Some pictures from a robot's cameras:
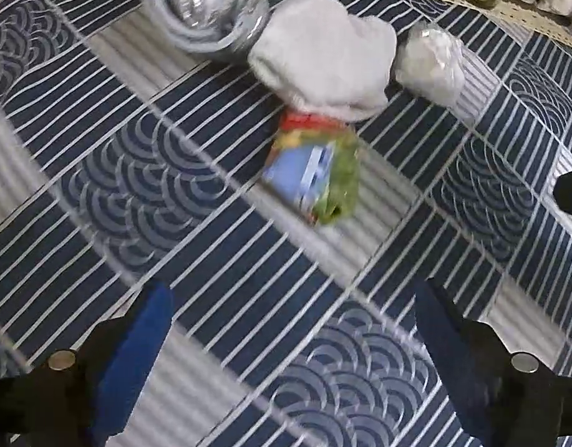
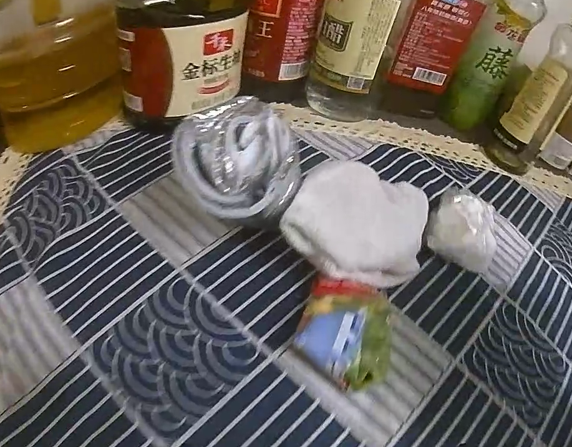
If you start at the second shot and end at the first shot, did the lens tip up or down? down
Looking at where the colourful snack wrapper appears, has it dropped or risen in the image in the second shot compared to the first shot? dropped
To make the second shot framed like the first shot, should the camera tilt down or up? down
